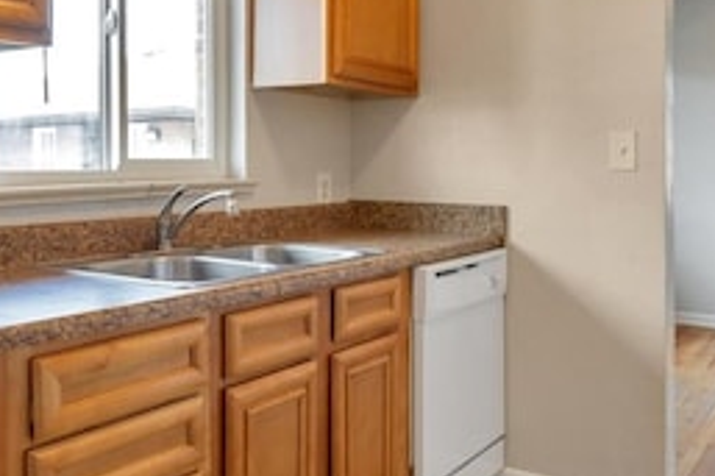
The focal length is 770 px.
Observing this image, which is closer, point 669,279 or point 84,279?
point 84,279

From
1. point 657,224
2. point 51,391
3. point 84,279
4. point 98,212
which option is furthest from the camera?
point 657,224

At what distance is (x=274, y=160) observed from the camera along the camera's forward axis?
2.69m

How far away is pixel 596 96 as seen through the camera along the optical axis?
8.33 ft

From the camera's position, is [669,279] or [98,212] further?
[669,279]

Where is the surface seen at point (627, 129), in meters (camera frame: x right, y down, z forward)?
(0.86, -0.36, 2.49)

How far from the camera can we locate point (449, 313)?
240 centimetres

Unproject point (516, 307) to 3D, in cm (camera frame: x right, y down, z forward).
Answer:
(54, 23, 274)

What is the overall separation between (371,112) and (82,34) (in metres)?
1.24

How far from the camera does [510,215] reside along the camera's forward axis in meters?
2.74

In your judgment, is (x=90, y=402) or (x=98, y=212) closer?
(x=90, y=402)

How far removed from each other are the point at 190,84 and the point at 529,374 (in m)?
1.51

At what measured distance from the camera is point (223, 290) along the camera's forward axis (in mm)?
1579

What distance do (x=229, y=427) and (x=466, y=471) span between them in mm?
1139

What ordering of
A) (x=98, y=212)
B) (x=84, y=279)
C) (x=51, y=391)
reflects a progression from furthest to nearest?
1. (x=98, y=212)
2. (x=84, y=279)
3. (x=51, y=391)

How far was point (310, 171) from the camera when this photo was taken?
9.39 ft

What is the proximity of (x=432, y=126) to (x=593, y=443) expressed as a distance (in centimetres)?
121

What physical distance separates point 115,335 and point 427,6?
6.32ft

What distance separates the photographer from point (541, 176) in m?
2.66

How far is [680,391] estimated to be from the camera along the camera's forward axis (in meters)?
3.97

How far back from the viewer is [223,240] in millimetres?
2456

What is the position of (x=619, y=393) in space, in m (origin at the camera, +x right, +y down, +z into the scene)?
(0.84, 0.49, 2.60)

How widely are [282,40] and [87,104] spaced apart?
670 mm
